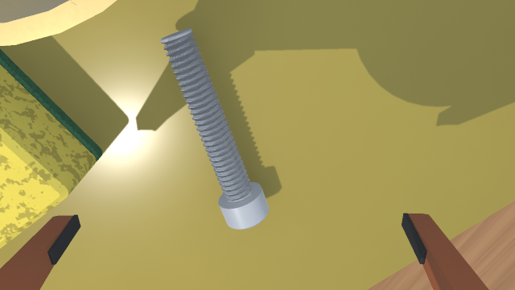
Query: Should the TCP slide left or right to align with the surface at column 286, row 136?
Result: Right, no doubt.
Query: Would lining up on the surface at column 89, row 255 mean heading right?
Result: No.
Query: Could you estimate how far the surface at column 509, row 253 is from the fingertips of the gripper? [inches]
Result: Roughly 5 inches.
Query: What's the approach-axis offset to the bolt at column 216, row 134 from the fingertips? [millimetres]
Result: 28 millimetres or so.
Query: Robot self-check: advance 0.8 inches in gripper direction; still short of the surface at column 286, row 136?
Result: Yes.
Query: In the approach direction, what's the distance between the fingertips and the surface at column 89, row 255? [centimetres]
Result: Looks like 4 centimetres.
